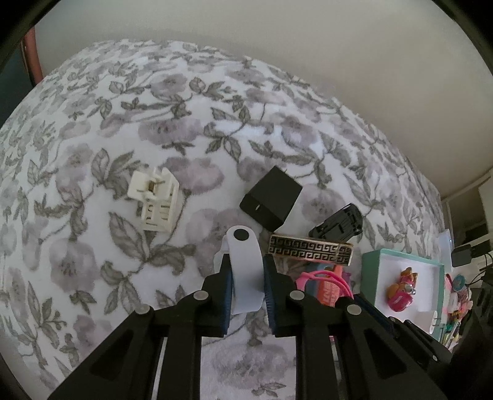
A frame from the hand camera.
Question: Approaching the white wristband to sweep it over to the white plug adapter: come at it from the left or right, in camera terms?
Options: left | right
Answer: right

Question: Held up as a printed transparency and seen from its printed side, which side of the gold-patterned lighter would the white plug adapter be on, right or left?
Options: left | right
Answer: left

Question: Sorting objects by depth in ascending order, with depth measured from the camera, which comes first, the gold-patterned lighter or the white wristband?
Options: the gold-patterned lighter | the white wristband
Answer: the white wristband

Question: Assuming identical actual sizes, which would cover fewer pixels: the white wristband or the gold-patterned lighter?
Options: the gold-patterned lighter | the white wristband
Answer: the gold-patterned lighter

